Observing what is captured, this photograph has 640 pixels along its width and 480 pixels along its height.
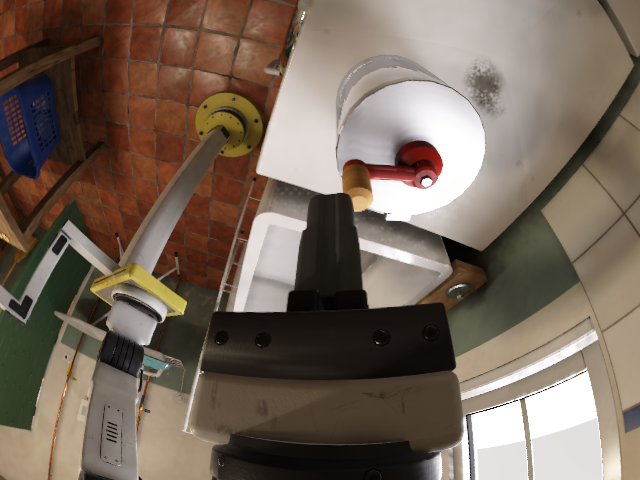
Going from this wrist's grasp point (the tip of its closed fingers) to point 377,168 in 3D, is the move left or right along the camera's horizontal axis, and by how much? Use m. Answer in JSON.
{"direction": "right", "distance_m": 0.041}

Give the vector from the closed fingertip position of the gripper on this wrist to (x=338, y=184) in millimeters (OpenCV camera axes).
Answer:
(27, -81, 328)

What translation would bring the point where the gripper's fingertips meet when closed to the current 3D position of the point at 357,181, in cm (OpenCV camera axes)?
(2.1, -2.5, 5.4)

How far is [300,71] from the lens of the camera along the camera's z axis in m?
0.313

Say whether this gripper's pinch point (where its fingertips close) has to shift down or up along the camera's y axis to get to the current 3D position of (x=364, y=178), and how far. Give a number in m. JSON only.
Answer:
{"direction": "up", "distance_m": 0.028}

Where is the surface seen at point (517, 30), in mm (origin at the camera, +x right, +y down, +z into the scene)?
(282, -299, 218)

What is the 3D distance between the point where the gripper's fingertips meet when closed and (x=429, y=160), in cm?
12.5

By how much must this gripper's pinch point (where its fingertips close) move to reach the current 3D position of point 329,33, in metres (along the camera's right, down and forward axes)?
(0.006, -0.251, 0.142)

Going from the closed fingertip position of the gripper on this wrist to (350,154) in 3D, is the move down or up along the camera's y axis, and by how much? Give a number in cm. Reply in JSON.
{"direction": "up", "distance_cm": 6.3}

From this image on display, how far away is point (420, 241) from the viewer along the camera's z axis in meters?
0.553

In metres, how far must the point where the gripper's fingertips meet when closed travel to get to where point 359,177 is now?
0.068

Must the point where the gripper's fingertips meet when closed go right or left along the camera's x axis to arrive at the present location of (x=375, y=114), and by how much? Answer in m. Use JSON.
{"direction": "right", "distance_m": 0.041}

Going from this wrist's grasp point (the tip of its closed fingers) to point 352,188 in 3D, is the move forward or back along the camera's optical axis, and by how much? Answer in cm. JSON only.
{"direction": "forward", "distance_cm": 5.0}

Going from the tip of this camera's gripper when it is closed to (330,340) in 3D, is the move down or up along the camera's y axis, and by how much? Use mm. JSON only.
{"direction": "down", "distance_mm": 42}

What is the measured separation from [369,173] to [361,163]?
0.035 feet

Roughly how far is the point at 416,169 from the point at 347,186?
66mm

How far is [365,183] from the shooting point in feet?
0.602

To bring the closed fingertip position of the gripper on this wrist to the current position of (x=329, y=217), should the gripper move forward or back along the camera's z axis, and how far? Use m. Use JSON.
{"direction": "back", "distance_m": 0.018}

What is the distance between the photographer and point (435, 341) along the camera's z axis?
0.059 m
